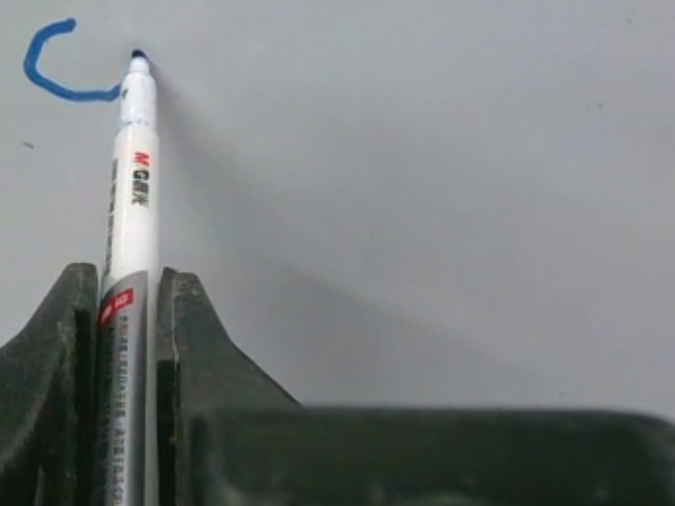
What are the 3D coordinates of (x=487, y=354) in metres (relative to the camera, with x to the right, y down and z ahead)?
(0.049, 0.033, 0.305)

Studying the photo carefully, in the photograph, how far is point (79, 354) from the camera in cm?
11.5

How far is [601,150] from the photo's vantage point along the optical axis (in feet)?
0.853

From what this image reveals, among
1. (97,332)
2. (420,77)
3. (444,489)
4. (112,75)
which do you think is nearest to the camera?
(444,489)

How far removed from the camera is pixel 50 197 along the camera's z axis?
22.3cm

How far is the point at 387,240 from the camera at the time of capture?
0.261m

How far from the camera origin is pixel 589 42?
0.770 ft

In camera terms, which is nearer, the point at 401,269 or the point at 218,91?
the point at 218,91

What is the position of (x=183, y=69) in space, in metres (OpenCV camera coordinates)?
(-0.039, -0.046, 0.209)

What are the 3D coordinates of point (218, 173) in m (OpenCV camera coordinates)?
(-0.033, -0.022, 0.232)

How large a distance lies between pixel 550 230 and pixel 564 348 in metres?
0.055

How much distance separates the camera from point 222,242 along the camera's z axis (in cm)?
24.6

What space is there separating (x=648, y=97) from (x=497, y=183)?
0.046 m

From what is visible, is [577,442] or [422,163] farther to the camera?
[422,163]

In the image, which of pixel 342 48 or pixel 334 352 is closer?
pixel 342 48

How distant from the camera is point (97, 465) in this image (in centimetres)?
10.7

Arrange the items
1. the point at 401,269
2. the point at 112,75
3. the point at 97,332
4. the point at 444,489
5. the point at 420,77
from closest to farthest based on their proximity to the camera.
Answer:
1. the point at 444,489
2. the point at 97,332
3. the point at 112,75
4. the point at 420,77
5. the point at 401,269

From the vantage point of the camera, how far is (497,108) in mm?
241

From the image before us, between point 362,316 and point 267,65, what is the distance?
9.6 cm

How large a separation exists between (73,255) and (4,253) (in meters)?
0.020

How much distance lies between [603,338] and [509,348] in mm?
34

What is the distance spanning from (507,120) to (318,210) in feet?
0.187

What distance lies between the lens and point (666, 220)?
0.285 metres
